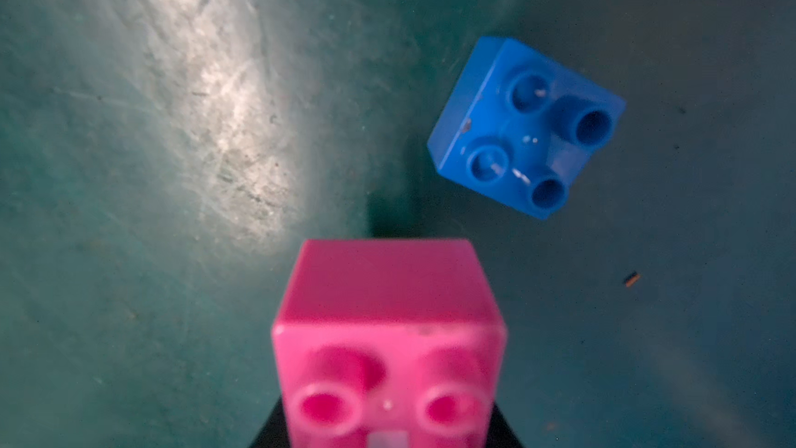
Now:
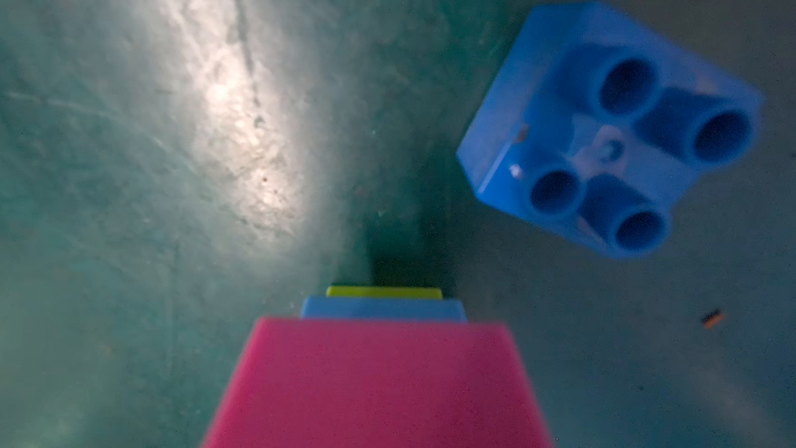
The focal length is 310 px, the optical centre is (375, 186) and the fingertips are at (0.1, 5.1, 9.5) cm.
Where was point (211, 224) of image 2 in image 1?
[230, 202]
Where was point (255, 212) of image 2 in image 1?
[267, 191]
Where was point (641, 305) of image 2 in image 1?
[575, 268]
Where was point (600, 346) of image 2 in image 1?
[546, 304]
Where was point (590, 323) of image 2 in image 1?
[537, 284]
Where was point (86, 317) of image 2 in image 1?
[116, 285]
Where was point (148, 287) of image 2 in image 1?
[172, 258]
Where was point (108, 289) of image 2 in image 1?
[138, 260]
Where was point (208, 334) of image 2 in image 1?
[221, 300]
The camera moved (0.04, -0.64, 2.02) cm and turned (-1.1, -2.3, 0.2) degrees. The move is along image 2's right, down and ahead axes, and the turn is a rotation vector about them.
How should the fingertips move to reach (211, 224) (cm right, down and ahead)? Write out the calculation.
Same point in image 1: (230, 202)
Lens distortion: small
Without the rotation = (230, 202) rotated by (1.1, 2.3, -0.2) degrees = (245, 196)
Disparity in x = 245 - 211 = 34 px
Pixels from centre = 245 - 375 = -130 px
Depth = (focal length * move right - pixels from centre * move ahead) / disparity = (310 * 0.04 - (-130) * 2.02) / 34 = (12.4 - (-262.6)) / 34 = 275 / 34 = 8.1 cm
Right of the camera = (x - centre x) * depth / focal length = (211 - 375) * 8.1 / 310 = -4.3 cm
Down from the camera = (y - centre y) * depth / focal length = (224 - 186) * 8.1 / 310 = 1.0 cm
Offset = (right, down, depth) - fingertips = (-4.3, 1.0, 8.1) - (0.1, 5.1, 9.5) = (-4.4, -4.1, -1.4) cm
Is that point where the fingertips would close? no
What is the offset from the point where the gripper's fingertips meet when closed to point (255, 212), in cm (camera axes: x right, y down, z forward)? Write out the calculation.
Same point in image 1: (267, 191)
Lens distortion: small
Without the rotation = (267, 191) rotated by (1.1, 2.3, -0.2) degrees = (281, 185)
Disparity in y = 185 - 212 = -27 px
Pixels from centre = 185 - 186 = -1 px
Depth = (focal length * move down - pixels from centre * move ahead) / disparity = (310 * (-0.64) - (-1) * 2.02) / (-27) = (-198.4 - (-2.02)) / (-27) = -196.38 / (-27) = 7.3 cm
Right of the camera = (x - centre x) * depth / focal length = (255 - 375) * 7.3 / 310 = -2.8 cm
Down from the camera = (y - centre y) * depth / focal length = (212 - 186) * 7.3 / 310 = 0.6 cm
Offset = (right, down, depth) - fingertips = (-2.8, 0.6, 7.3) - (0.1, 5.1, 9.5) = (-2.9, -4.5, -2.2) cm
Is that point where the fingertips would close? no
